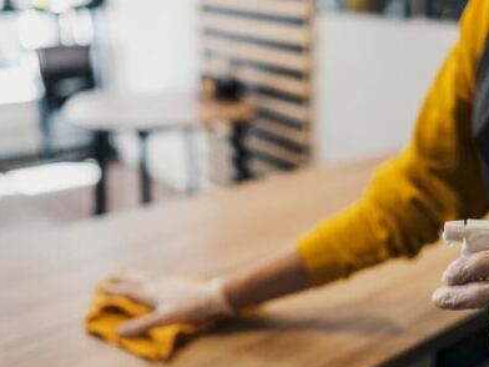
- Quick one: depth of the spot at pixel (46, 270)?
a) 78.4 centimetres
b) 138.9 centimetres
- b
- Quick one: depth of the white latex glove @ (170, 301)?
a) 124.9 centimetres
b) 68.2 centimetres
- a
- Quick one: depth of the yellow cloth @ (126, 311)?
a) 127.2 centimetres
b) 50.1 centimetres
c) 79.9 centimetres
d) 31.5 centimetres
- a
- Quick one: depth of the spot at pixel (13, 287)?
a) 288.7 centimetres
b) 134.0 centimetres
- b
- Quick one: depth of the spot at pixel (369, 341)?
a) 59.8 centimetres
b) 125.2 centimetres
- b
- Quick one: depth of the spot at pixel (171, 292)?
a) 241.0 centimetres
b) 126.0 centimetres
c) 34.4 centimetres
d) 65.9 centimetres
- b
